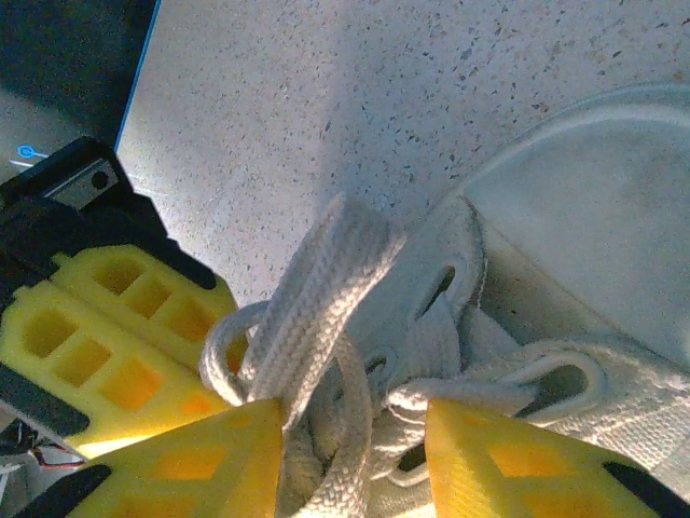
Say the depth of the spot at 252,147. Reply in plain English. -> 29.3 centimetres from the camera.
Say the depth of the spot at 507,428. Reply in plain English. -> 7.4 centimetres from the camera.
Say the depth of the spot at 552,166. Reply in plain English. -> 9.3 centimetres from the camera.
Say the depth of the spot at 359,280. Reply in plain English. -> 8.1 centimetres from the camera.
